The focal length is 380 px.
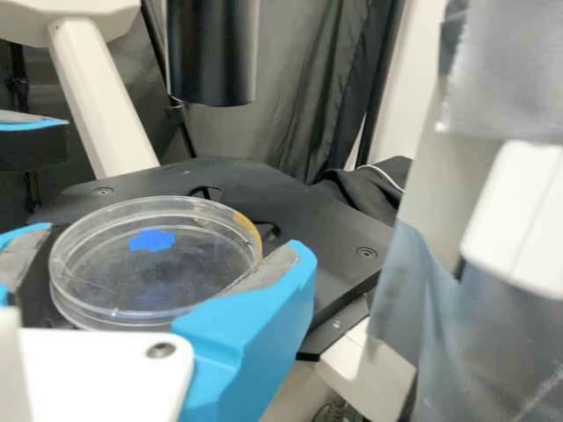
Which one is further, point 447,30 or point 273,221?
point 273,221

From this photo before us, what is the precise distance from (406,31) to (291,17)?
0.995 feet

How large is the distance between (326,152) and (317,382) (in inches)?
41.88

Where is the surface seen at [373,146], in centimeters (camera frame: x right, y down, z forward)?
(27.1, -19.7, 117.4)

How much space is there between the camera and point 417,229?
0.116m

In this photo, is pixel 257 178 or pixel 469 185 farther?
pixel 257 178

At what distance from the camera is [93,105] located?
310mm

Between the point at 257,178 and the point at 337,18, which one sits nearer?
the point at 257,178

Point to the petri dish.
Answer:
[158,273]

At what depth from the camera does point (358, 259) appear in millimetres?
227

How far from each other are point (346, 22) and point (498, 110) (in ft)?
3.483

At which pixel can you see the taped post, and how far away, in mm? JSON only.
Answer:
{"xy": [506, 78], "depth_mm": 72}

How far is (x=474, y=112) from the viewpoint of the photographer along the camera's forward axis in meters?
0.077

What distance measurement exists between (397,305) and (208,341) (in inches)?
3.18

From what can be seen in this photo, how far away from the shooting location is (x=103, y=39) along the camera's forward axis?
0.365m

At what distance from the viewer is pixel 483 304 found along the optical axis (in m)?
0.096

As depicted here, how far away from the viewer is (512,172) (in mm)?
71

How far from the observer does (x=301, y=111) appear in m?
1.099

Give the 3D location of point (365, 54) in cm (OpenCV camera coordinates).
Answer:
(21.4, -41.8, 102.7)
